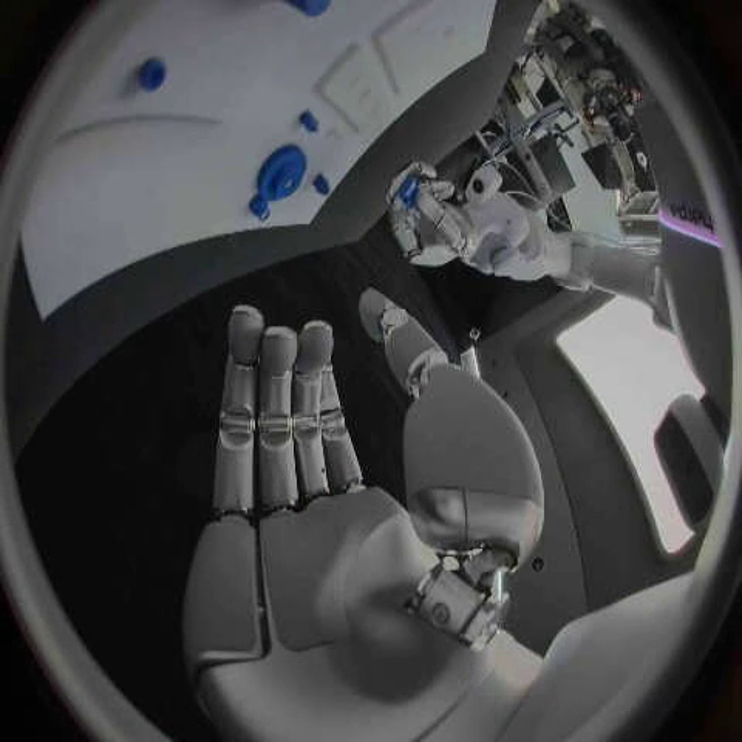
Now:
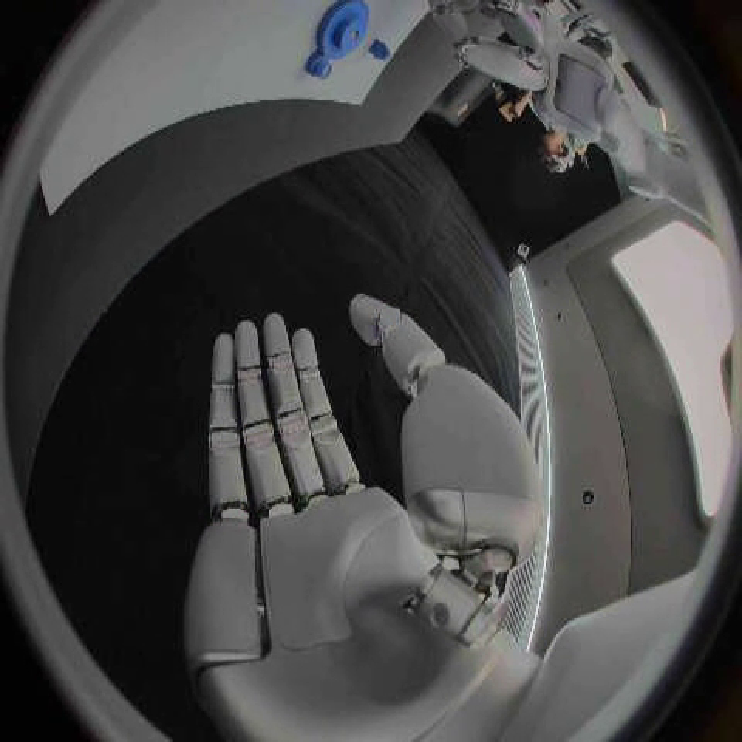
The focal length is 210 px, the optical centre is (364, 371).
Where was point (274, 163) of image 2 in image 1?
[227, 276]
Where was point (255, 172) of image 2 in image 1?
[210, 284]
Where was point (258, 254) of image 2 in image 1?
[216, 331]
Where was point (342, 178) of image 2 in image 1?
[305, 263]
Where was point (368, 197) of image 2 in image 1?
[327, 284]
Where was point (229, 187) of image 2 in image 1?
[186, 298]
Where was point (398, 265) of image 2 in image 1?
[348, 353]
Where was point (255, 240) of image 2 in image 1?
[215, 316]
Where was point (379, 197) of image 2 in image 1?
[338, 284]
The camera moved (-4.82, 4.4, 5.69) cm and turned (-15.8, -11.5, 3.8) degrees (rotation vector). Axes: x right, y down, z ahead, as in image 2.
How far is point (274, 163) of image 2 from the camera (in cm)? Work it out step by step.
Match in image 1: (227, 276)
Lens distortion: too large to triangulate
Depth: about 21.7 cm
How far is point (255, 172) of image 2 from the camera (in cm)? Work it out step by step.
Match in image 1: (210, 284)
Lens distortion: too large to triangulate
Depth: about 20.0 cm
